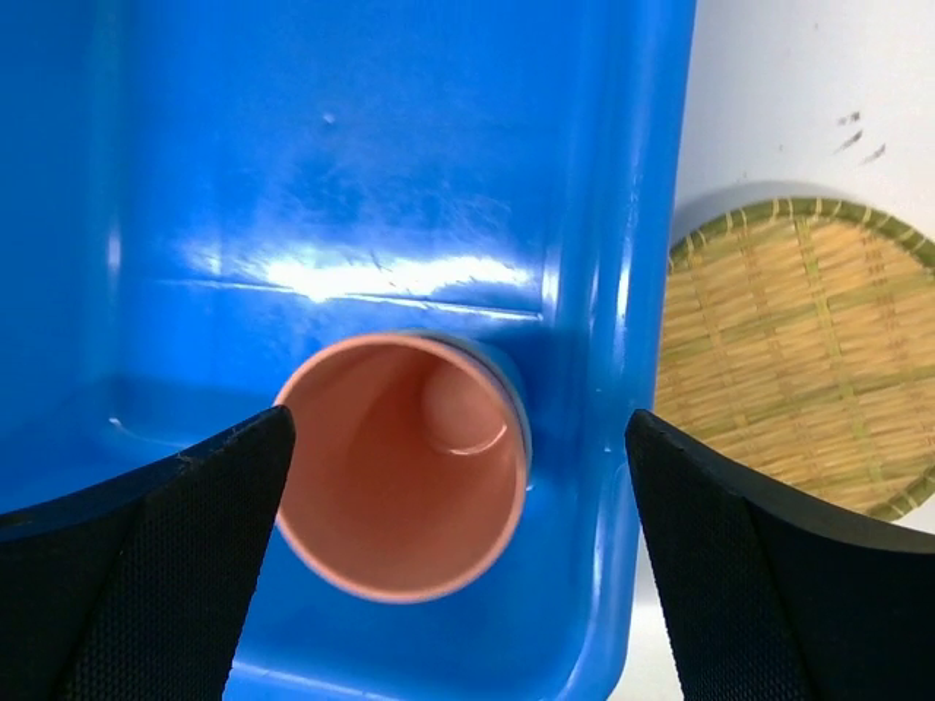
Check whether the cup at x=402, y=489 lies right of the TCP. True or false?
false
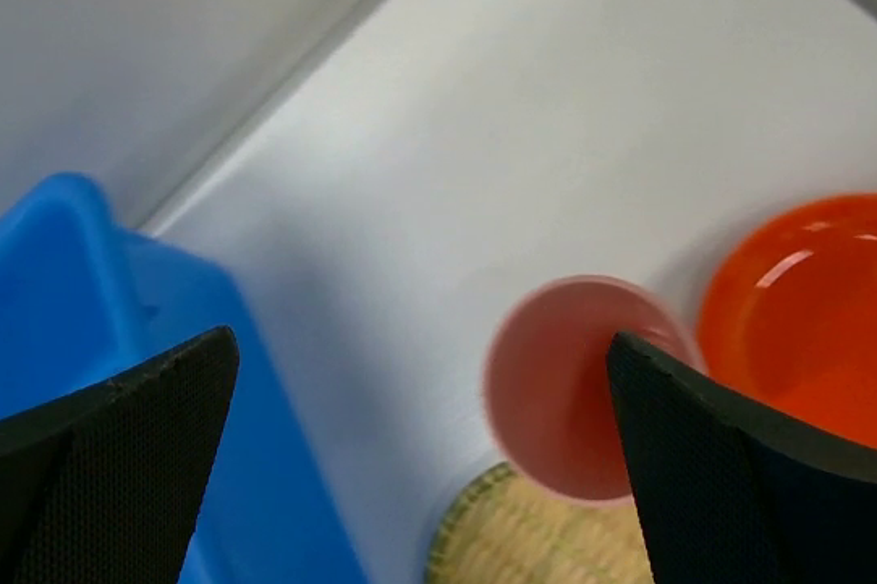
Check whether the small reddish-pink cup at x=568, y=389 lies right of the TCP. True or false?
true
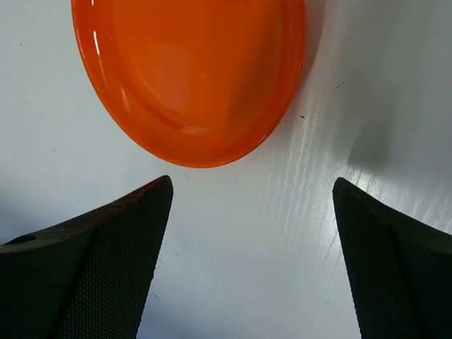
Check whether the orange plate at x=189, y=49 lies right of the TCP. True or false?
false
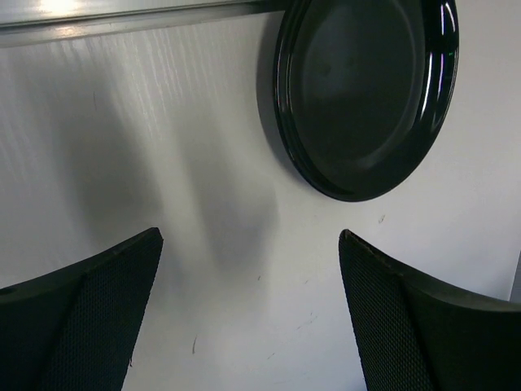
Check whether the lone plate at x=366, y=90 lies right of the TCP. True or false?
true
